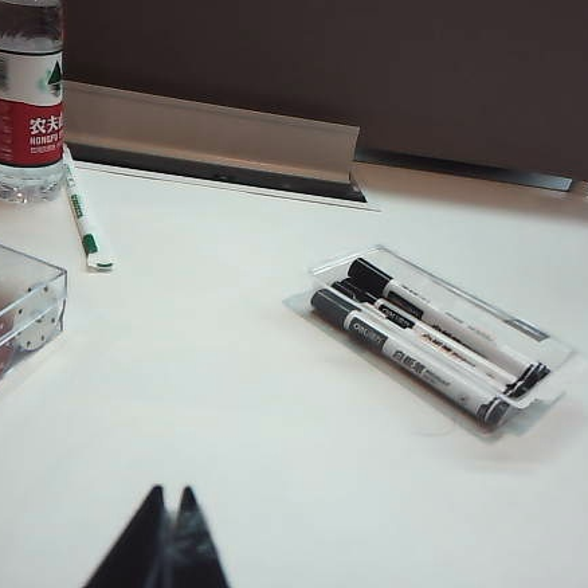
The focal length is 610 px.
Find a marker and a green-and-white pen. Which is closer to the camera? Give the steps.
Marker: at (403, 349), depth ≈ 38.4 cm
Green-and-white pen: at (100, 259), depth ≈ 44.2 cm
Comparison: 38.4 < 44.2
Closer to the camera: marker
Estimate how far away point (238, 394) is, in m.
0.35
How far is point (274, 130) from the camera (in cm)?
68.6
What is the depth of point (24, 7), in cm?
43.4
